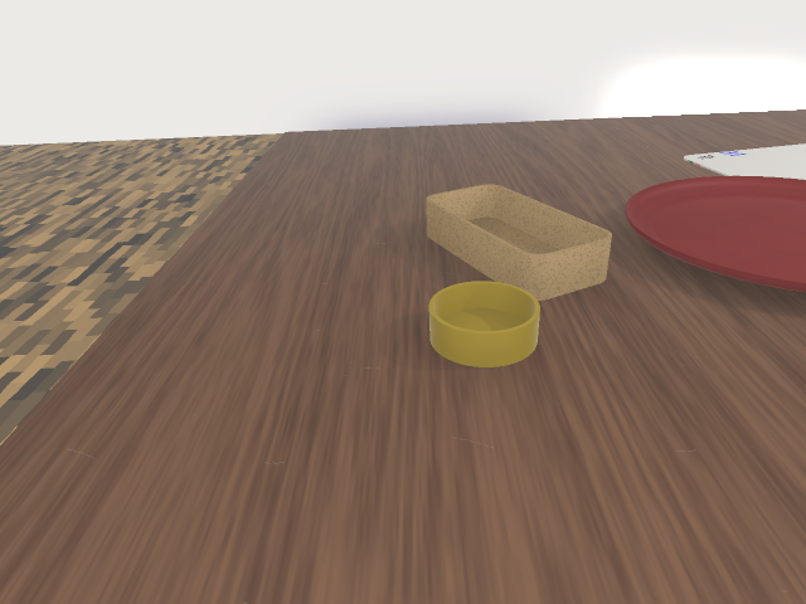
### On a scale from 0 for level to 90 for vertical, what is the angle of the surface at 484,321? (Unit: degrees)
0

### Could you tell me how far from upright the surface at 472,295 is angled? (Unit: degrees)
0

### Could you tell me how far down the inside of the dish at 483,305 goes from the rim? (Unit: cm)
1.8

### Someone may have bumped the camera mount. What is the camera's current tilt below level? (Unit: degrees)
28

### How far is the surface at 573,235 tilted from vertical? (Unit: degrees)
0

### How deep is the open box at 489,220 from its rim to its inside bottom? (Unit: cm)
2.9

